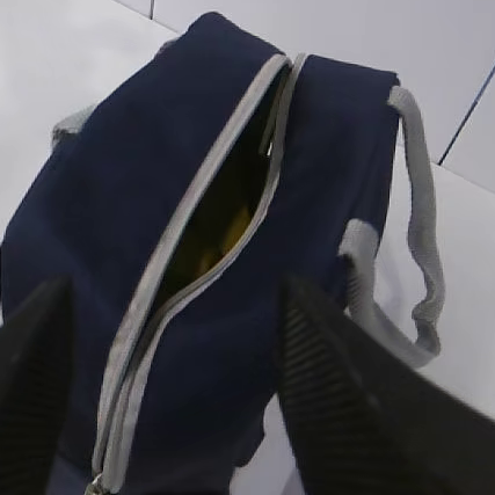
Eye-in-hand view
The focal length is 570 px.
Q: Guess how far the bag seen at 154,170 is from the lens. No need to be exact.
A: 9 in.
Q: Determine if the end effector, advanced 6 in along its pointing direction, would still be short of the zipper seen at 191,291.
A: No.
